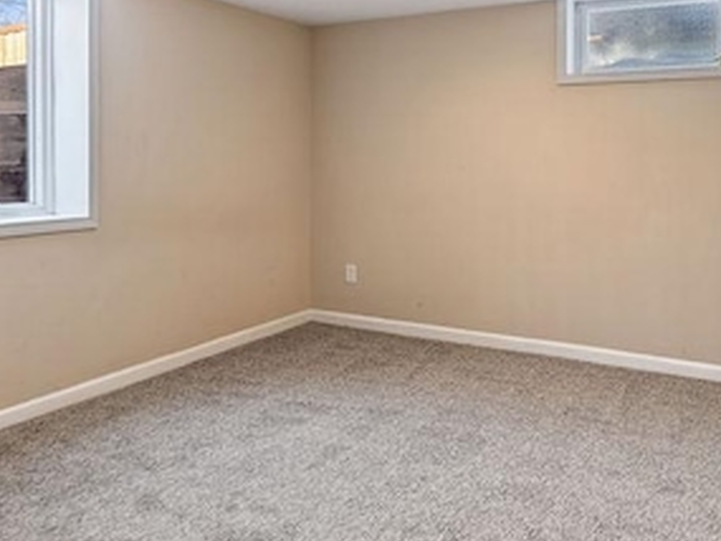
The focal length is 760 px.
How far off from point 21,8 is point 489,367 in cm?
307

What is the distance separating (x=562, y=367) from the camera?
4.34 m

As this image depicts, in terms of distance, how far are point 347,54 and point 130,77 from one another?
1.72m

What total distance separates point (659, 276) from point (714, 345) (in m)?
0.43

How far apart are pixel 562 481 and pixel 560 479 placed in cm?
2

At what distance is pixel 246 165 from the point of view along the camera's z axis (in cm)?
460

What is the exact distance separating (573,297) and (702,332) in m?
0.66

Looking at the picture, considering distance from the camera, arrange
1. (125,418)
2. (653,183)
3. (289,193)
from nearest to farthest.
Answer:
(125,418)
(653,183)
(289,193)

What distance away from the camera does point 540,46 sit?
14.3 feet

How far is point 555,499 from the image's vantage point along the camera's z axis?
276cm

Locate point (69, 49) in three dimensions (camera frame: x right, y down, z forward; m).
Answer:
(-1.42, -1.08, 3.48)

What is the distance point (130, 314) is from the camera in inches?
152

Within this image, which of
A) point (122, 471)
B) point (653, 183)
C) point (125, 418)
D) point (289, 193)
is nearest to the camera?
point (122, 471)

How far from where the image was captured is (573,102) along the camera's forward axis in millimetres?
4310

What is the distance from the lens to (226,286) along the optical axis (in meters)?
4.53

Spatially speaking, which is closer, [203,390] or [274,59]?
[203,390]

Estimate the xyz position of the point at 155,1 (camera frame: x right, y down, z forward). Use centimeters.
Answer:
(-109, -143, 380)

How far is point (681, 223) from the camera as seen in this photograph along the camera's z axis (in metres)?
4.15

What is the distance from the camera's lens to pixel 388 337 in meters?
4.96

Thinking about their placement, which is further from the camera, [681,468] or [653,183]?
[653,183]

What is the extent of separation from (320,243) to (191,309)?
1.28 metres

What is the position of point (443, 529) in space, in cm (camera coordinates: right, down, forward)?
(25, 79, 252)

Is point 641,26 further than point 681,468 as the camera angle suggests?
Yes
